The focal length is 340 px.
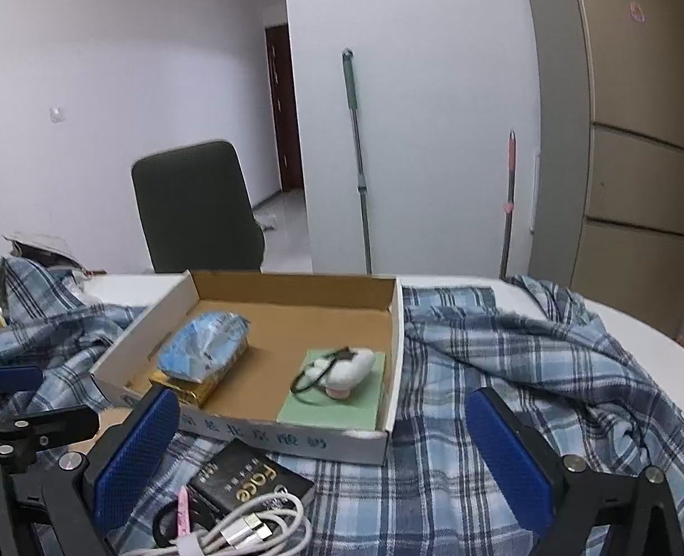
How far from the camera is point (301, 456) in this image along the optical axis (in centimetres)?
20.4

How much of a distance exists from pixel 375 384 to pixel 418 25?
1.27 m

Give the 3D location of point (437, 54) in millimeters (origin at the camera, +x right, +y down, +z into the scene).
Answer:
(360, -816, 1022)

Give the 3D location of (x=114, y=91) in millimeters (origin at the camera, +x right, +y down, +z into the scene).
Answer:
(-1368, -1170, 1523)

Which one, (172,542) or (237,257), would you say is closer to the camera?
(172,542)

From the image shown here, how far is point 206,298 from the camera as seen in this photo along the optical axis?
1.249 ft

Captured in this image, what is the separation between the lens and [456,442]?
20.9 centimetres

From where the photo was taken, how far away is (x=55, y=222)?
1292 millimetres

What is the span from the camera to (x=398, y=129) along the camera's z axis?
1.20 meters

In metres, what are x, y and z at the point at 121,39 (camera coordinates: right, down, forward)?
(-1.360, -1.547, 1.436)

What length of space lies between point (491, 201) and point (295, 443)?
1268 mm

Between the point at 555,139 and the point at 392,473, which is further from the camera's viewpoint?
the point at 555,139

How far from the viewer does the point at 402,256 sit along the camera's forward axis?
4.666 feet

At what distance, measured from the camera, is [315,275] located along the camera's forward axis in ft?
1.13

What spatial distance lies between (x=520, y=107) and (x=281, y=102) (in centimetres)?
329.8

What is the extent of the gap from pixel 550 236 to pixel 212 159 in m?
1.13

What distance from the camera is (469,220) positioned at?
4.211 ft

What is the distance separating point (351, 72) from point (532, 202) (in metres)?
0.86

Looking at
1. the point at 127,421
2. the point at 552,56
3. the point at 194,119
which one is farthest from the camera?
the point at 194,119

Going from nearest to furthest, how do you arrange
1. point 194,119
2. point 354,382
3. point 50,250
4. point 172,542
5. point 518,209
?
1. point 172,542
2. point 354,382
3. point 50,250
4. point 518,209
5. point 194,119

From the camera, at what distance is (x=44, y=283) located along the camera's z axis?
280 mm

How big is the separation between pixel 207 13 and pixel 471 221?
2887 mm

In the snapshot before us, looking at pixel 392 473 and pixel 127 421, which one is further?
pixel 392 473
